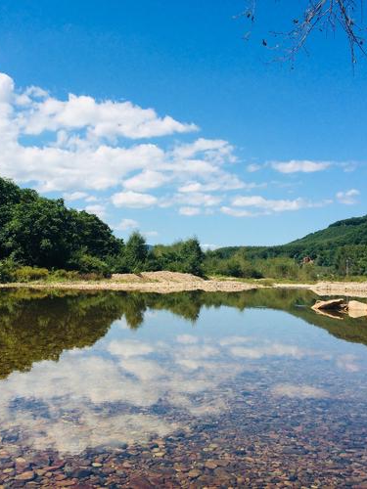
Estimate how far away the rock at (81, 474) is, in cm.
423.0
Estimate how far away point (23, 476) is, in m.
4.133
